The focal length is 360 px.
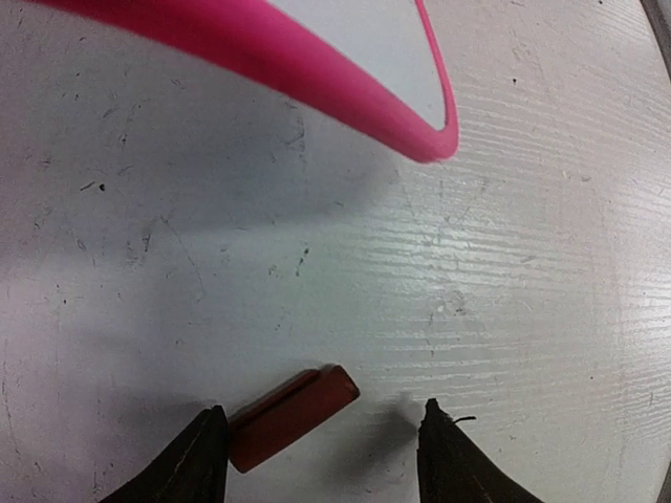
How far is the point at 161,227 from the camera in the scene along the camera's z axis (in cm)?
10.3

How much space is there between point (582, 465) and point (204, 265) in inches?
6.23

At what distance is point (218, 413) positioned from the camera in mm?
92

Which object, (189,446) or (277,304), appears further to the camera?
(277,304)

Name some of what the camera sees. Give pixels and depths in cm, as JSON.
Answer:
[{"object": "red-brown cap", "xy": [287, 418], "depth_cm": 9.2}]

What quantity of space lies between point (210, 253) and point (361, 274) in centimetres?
4.5

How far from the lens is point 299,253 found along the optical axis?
4.04 inches

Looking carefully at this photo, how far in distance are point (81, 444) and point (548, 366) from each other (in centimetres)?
16.7

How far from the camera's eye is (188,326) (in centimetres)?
10.0

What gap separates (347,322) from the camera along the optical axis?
101 millimetres

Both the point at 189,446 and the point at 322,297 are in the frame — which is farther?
the point at 322,297

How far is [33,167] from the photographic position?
4.15 inches

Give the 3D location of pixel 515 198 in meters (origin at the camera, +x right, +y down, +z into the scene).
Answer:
(0.062, -0.015, 0.106)

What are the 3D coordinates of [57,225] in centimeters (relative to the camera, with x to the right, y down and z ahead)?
(-9.6, -0.7, 10.2)

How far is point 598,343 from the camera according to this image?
10.1 centimetres

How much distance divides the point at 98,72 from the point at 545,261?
0.588 feet

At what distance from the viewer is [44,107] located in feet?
0.356
